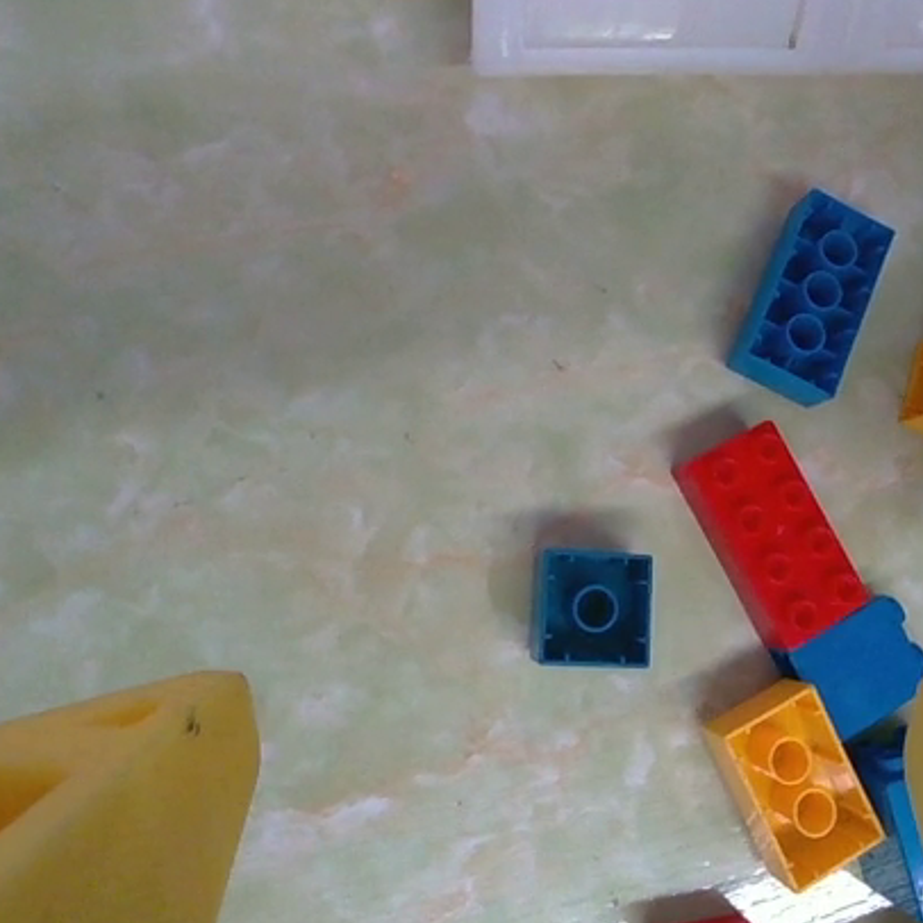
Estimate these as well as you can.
If the aim is to nudge the small blue square lego at (594, 594) so it ends up further from the yellow brick at (776, 746), should the gripper contact the small blue square lego at (594, 594) on its left or right side from the camera's perspective?
a: right b: left

a

Turning the picture a quarter turn counterclockwise, is the small blue square lego at (594, 594) then below or above the yellow brick at (776, 746)?
a: below b: above

a

Cropping in from just one edge, from which edge, top or bottom, would the small blue square lego at (594, 594) survive longer than the small blue brick at (880, 753)?
a: top b: bottom

b

Relative to the small blue brick at (880, 753), is steering to the right a move away from or toward it?
a: away from b: toward

b

To tow the small blue brick at (880, 753) further from the centre of the photo, which side of it should the rope be tied to, right or left?
a: right b: left

a

